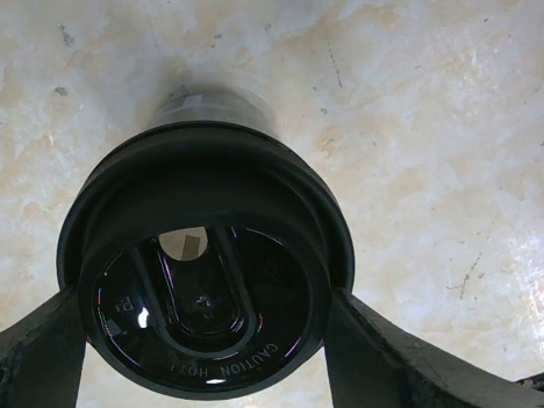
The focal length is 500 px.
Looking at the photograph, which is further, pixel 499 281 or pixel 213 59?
pixel 499 281

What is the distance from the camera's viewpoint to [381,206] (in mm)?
273

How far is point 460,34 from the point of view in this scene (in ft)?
0.777

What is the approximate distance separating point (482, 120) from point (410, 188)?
0.149 ft

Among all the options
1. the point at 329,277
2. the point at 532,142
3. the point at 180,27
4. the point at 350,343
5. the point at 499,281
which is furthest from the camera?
the point at 499,281

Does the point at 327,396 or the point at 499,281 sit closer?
the point at 499,281

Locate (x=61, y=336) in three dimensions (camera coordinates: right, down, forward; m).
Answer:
(-0.047, 0.030, 0.106)

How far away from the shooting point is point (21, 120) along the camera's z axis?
0.235 m

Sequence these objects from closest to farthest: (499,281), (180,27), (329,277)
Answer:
(329,277)
(180,27)
(499,281)

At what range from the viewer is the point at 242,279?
134 millimetres

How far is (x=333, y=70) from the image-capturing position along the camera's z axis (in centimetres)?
23.9

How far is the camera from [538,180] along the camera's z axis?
0.898 feet

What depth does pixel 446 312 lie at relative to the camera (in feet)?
1.013

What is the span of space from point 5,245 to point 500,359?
309mm

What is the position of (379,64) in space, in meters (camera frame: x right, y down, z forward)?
(0.048, -0.063, 0.239)

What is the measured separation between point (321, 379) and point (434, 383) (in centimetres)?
26.2

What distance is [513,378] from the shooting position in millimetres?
338

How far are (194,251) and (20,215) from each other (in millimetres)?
170

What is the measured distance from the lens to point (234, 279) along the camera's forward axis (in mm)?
133

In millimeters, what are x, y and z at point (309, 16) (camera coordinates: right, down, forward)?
(15, -81, 227)

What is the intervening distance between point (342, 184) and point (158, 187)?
0.153m

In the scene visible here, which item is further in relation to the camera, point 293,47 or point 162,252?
point 293,47
